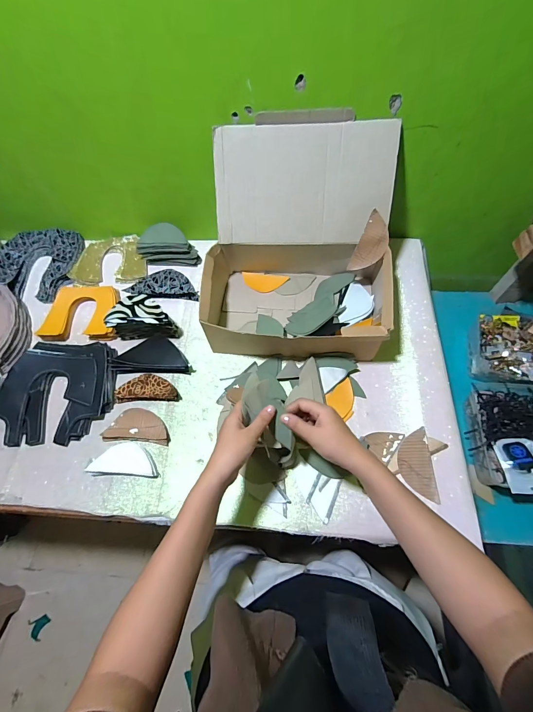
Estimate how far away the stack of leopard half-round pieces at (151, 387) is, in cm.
60.4
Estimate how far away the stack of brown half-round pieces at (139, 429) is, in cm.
57.3
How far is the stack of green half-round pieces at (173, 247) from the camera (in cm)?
73.1
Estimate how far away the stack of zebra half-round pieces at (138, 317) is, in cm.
63.8
